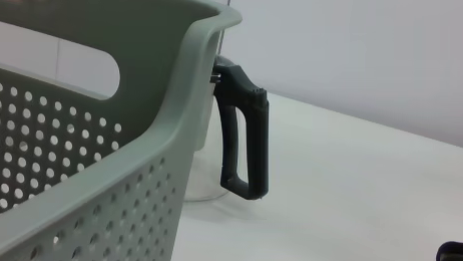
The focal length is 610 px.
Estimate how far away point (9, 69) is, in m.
0.355
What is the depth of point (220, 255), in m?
0.448
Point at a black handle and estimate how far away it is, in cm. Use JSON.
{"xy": [236, 90], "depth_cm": 47.4}
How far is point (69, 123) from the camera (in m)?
0.341
